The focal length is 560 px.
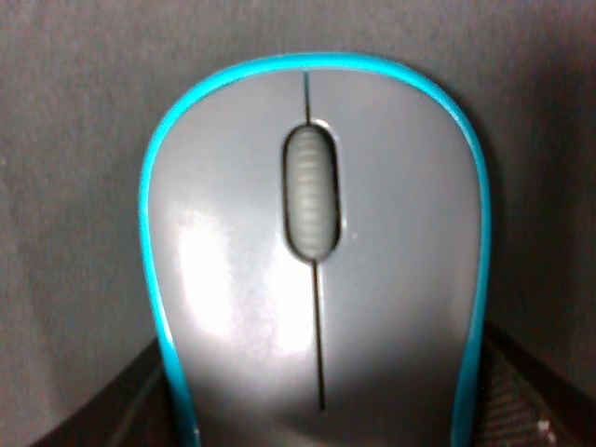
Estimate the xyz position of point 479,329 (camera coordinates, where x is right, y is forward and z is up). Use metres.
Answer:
(0.029, 0.092, -0.017)

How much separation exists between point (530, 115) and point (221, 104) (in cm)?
6.0

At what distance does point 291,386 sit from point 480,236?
3.9 cm

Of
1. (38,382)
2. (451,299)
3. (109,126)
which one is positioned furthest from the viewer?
(38,382)

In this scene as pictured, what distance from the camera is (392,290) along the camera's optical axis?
88 millimetres

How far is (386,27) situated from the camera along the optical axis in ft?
0.339

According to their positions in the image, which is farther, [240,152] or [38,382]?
[38,382]

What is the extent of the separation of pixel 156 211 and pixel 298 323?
29mm

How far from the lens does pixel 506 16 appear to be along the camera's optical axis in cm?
10.2

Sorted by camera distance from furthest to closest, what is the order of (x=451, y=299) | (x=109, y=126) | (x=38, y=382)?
(x=38, y=382), (x=109, y=126), (x=451, y=299)

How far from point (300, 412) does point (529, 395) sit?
34mm

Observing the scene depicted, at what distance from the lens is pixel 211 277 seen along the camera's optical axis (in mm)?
89

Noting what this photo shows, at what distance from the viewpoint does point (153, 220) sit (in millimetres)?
91

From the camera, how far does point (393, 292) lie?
0.288 ft

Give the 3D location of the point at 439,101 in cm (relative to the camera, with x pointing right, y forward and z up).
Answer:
(2.3, 9.1, 1.9)

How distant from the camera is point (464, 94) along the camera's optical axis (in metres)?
0.108

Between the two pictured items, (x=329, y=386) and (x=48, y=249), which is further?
(x=48, y=249)

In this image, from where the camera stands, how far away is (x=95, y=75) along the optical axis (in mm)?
107

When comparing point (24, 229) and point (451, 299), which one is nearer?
point (451, 299)

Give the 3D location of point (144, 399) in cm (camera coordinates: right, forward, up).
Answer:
(-2.2, 8.2, -2.6)

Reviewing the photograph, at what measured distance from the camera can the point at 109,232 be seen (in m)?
0.119

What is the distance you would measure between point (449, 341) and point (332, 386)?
0.064 feet
